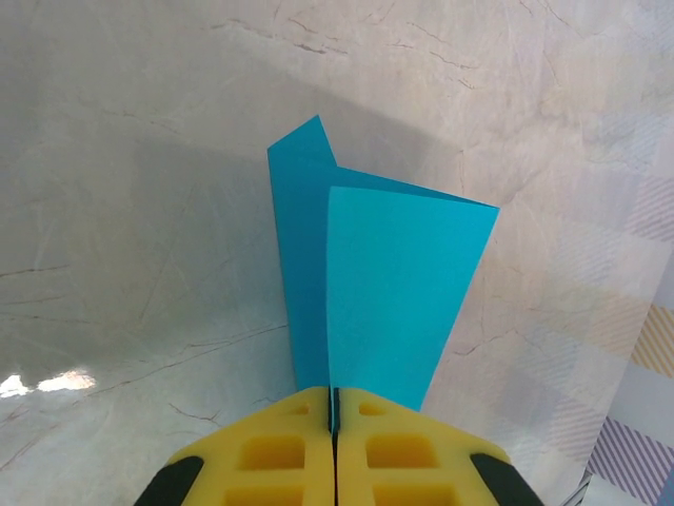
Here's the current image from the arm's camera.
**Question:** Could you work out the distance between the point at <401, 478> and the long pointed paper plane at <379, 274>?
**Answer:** 8.7 cm

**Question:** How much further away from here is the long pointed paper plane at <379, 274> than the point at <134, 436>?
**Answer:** 3.3 cm

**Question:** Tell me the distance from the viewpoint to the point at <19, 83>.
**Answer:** 7.3 cm

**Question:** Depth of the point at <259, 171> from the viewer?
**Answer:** 10.9 cm

